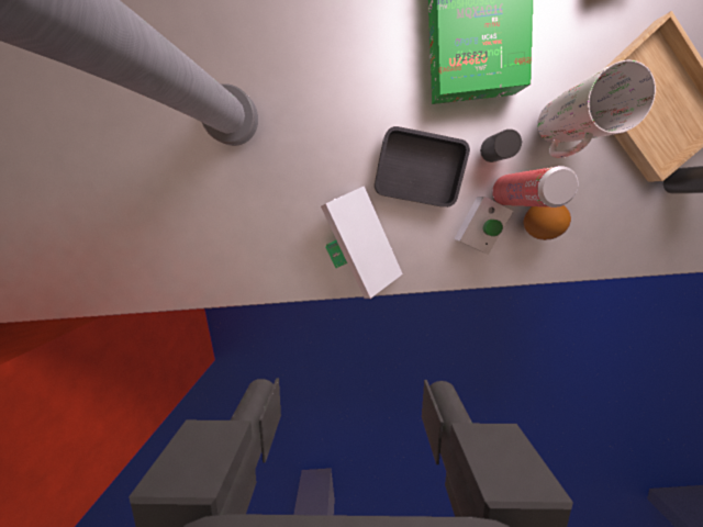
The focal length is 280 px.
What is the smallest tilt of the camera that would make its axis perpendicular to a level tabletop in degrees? 13
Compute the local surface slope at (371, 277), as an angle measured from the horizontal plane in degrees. 36
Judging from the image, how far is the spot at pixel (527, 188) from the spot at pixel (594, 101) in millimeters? 203
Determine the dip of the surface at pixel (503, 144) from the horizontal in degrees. 0
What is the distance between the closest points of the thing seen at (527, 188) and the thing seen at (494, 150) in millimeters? 27
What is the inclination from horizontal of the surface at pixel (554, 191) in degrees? 0
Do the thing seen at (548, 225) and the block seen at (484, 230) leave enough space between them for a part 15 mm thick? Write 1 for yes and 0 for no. 1
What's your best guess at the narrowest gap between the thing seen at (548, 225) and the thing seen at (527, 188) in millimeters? 18
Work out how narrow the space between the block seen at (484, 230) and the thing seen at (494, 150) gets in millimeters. 60
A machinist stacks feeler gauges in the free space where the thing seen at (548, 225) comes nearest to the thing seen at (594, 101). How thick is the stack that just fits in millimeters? 68
